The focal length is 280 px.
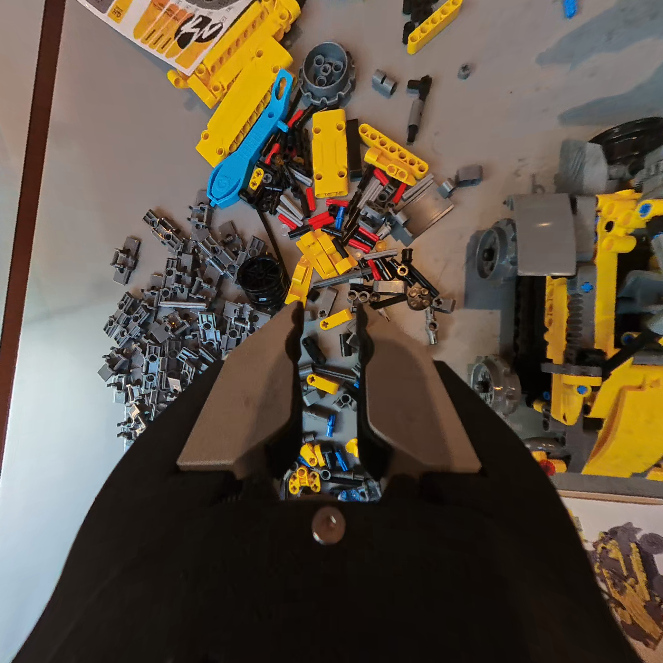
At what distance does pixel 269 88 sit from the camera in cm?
18.9

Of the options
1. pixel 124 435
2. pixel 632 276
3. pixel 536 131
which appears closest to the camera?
pixel 632 276

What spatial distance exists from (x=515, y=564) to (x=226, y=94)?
0.276 metres

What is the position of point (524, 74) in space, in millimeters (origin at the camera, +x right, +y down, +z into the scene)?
(126, -168, 181)

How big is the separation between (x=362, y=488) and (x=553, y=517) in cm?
16.3

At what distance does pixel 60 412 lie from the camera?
240 millimetres

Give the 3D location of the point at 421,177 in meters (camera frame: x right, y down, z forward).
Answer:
(0.061, -0.105, 0.189)

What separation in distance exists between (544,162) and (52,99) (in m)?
0.385

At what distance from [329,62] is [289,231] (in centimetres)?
11.7

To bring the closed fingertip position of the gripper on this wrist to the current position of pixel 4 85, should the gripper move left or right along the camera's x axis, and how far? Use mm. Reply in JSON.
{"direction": "left", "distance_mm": 281}

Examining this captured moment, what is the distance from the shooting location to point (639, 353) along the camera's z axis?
0.421 feet

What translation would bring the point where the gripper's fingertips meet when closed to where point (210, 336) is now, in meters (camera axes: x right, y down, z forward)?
(-0.090, 0.019, 0.055)

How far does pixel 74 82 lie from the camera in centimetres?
22.9

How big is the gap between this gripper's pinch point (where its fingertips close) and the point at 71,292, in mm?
236

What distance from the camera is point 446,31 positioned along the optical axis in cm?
18.8

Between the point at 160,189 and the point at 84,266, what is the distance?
0.093m

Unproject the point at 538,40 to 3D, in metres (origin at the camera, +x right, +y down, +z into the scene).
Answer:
(0.134, -0.188, 0.179)

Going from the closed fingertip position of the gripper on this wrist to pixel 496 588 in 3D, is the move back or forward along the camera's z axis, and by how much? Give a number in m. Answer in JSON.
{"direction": "back", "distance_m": 0.109}

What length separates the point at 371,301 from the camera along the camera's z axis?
0.198 metres

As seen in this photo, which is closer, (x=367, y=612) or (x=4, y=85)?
(x=367, y=612)

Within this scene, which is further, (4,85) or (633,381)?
(4,85)

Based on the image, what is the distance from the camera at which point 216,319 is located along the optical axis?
0.202 metres

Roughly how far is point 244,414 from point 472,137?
0.734ft

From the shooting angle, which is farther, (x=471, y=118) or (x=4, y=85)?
(x=4, y=85)

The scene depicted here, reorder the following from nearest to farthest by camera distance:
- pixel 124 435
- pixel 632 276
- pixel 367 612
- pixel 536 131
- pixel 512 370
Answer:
pixel 367 612 < pixel 632 276 < pixel 512 370 < pixel 536 131 < pixel 124 435

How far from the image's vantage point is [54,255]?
0.237 m

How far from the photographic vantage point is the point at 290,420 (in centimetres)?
7.3
